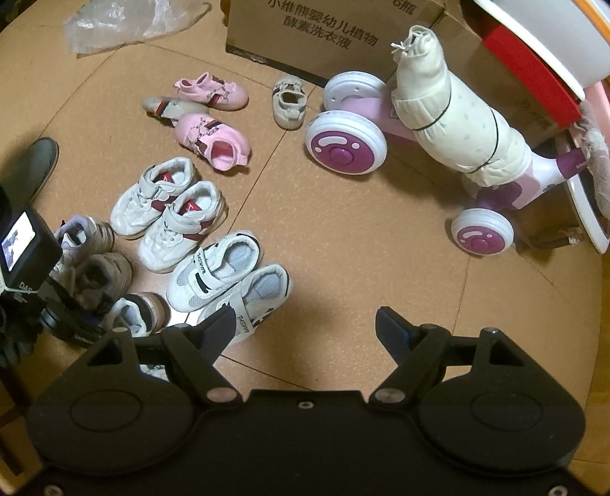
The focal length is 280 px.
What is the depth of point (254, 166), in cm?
47.5
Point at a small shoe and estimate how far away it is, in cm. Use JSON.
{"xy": [219, 266], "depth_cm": 35.5}
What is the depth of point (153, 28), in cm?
44.4
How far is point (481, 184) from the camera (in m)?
0.404
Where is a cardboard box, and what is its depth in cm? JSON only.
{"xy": [314, 40], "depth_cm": 44.3}
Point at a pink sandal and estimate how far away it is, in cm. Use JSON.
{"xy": [204, 135], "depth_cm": 40.4}
